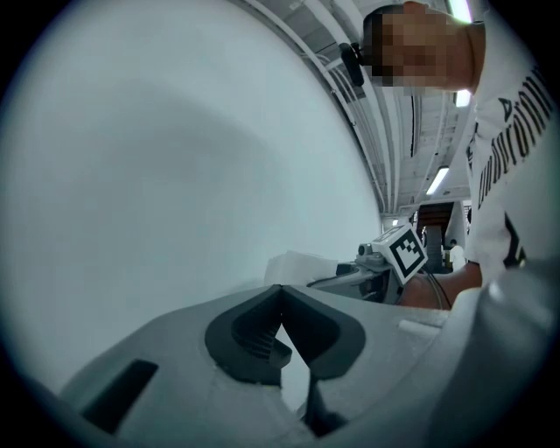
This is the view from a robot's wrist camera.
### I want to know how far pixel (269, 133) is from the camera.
32.6 centimeters.

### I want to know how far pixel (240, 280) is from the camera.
23.5 centimeters.

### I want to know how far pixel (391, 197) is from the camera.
274.6 centimeters.

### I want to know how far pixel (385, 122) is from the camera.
101.2 centimeters.

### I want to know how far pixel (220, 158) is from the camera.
22.3 centimeters.

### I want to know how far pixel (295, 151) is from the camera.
40.8 centimeters.

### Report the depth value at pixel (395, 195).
Depth: 248.9 centimeters.

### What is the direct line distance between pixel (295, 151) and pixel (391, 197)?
approx 363.7 centimeters

